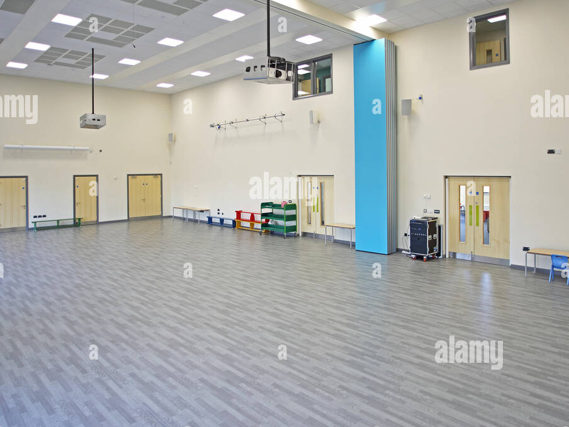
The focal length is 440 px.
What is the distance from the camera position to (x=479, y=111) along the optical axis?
8.64 meters

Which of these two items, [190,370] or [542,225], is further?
[542,225]

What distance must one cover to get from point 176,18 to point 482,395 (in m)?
8.70

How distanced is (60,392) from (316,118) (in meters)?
9.49

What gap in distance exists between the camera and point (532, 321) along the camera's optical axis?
5372mm

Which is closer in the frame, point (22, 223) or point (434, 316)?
point (434, 316)

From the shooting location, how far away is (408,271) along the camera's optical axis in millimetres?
8267

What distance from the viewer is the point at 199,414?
3.36 m

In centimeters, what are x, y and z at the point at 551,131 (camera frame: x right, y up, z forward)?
(468, 143, 770)

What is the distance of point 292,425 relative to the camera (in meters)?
3.18

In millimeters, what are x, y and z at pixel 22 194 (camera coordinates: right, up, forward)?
(-8562, 600, 14336)

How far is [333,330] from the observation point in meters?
5.15

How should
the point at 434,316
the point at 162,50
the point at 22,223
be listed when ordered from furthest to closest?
1. the point at 22,223
2. the point at 162,50
3. the point at 434,316

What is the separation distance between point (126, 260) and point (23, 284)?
7.65 feet

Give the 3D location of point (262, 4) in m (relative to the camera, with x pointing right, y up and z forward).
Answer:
(-0.38, 3.54, 7.46)

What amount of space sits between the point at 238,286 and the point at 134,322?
2051mm

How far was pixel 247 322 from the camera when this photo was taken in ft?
18.0

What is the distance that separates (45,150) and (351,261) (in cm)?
1133

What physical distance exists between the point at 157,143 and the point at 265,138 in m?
6.12

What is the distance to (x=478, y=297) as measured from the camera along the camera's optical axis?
21.2ft

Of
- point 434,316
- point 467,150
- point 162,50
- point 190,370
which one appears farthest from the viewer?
point 162,50

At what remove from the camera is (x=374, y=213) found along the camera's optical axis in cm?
1007

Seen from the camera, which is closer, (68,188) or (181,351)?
(181,351)
